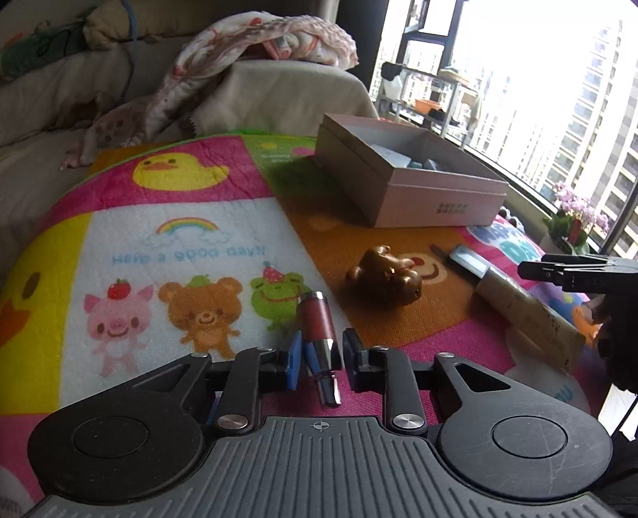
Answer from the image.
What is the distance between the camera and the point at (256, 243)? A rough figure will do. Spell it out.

twenty-five centimetres

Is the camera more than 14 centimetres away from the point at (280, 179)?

yes

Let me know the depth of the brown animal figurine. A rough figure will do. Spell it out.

twenty centimetres

